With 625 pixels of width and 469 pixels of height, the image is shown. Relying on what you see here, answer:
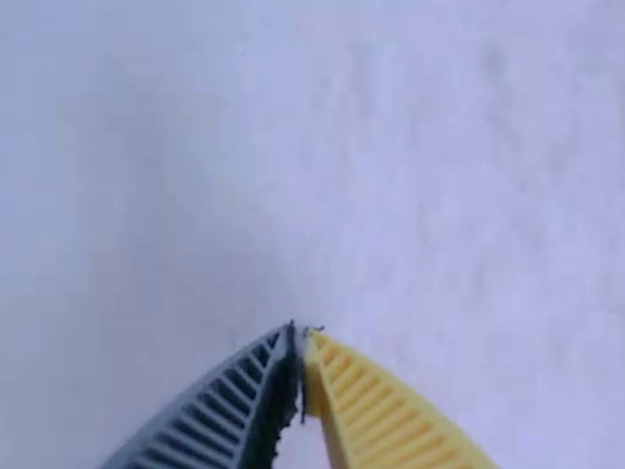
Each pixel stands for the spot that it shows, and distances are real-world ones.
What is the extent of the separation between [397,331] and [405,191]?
0.044m

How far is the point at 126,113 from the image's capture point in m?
0.216

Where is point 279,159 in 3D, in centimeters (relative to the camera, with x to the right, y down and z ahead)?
(-1.1, -2.5, 19.4)

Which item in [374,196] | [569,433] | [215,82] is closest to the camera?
[569,433]

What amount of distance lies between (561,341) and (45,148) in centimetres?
19.7

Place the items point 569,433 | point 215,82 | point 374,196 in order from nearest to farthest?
point 569,433 < point 374,196 < point 215,82

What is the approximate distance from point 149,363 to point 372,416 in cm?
12.3

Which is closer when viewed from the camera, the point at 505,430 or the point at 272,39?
the point at 505,430

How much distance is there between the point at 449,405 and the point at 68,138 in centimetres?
16.9

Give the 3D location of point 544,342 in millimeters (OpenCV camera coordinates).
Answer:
(67, 32, 161)

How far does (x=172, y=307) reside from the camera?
200 millimetres

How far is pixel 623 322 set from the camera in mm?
156

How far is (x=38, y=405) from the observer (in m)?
0.212

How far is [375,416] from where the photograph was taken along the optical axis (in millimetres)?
98

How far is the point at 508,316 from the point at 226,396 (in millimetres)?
96

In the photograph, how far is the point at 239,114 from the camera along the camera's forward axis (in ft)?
0.659

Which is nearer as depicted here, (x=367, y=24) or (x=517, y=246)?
(x=517, y=246)

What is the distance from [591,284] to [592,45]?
0.231ft

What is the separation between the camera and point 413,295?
0.573 feet

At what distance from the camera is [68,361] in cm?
21.1

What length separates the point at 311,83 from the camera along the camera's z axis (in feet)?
0.635

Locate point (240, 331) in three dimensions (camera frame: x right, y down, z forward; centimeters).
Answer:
(-2.4, 3.3, 19.1)
